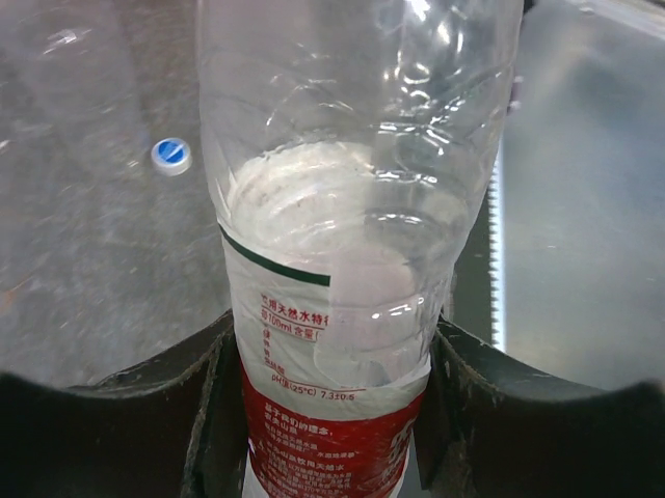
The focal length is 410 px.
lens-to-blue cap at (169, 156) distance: 36.3 centimetres
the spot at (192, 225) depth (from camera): 36.0 centimetres
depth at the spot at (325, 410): 8.4 centimetres
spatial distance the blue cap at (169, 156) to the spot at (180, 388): 33.6 centimetres
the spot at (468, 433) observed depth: 8.1 centimetres
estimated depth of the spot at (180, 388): 7.0 centimetres
